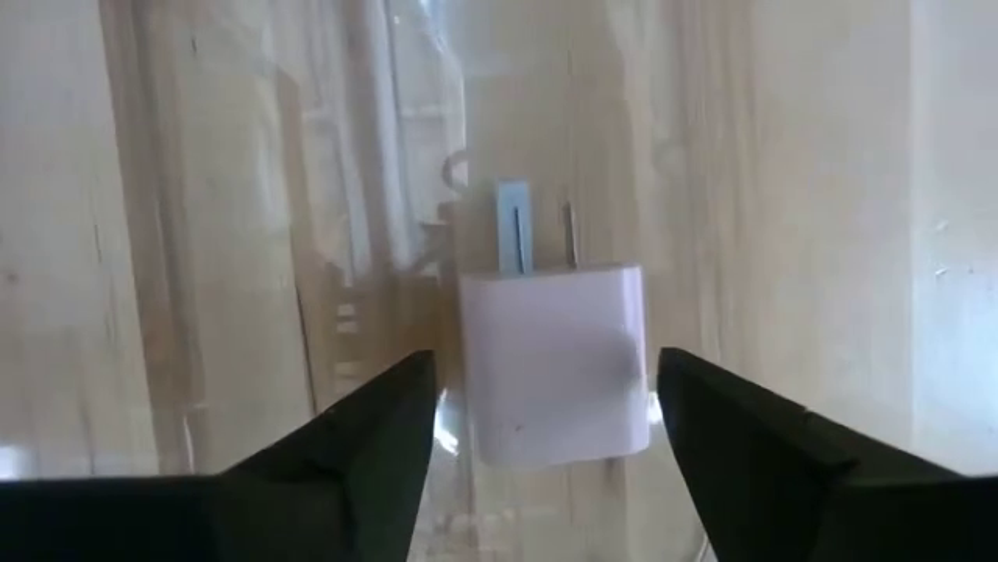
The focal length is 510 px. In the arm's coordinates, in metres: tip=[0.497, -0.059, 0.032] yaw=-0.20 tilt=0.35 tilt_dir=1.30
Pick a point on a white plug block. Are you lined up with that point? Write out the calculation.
White plug block: at (555, 362)
Going straight down, the gripper lands at: (553, 361)
Offset right in the image: about 0.001 m
Offset up in the image: about -0.001 m
Image right, in the arm's axes = (cos(yaw), sin(yaw)) = (cos(-0.20), sin(-0.20)) = (0.980, -0.199)
Image up, in the arm's axes = (-sin(yaw), cos(yaw)) = (0.199, 0.980)
Move = offset right * image right + offset up * image up = 0.001 * (0.980, -0.199) + (-0.001) * (0.199, 0.980) = (0.001, -0.001) m
Target = tip + move = (0.497, -0.059) + (0.001, -0.001) = (0.498, -0.060) m
Distance to move = sqrt(0.001^2 + (-0.001)^2) = 0.001 m
Lined up (within 0.02 m)? 0.001 < 0.02, so yes
